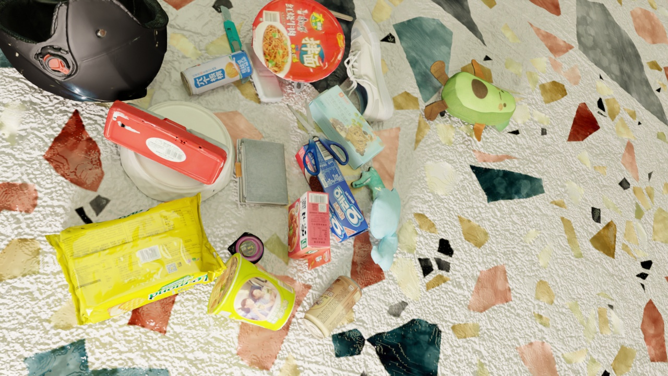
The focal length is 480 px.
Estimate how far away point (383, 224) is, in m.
0.94
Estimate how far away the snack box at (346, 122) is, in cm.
102.9
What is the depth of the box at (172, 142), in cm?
82.9
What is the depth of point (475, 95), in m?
1.13
